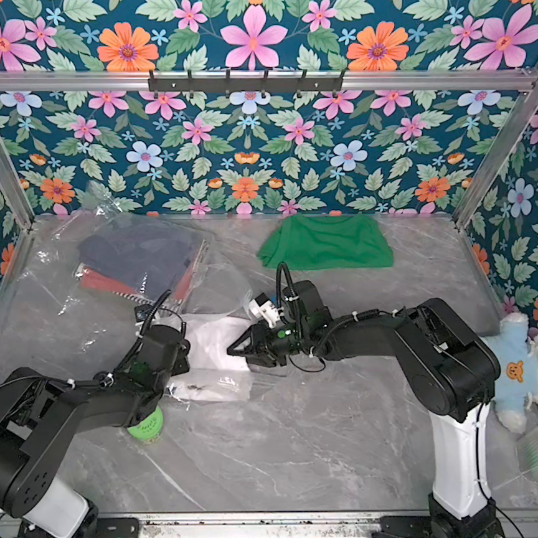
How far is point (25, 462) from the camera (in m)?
0.45
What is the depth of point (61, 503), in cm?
58.2
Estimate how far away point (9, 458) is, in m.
0.46
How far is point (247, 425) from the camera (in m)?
0.88
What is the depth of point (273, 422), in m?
0.88
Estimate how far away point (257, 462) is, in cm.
83.0
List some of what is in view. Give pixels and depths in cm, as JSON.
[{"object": "green tank top", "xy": [300, 246], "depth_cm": 113.1}]
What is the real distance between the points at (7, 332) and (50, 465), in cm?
61.3
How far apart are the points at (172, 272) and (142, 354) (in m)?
0.28
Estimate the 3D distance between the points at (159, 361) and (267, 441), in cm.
28.8
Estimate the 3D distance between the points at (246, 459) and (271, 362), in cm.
18.4
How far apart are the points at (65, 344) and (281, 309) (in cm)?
47.5
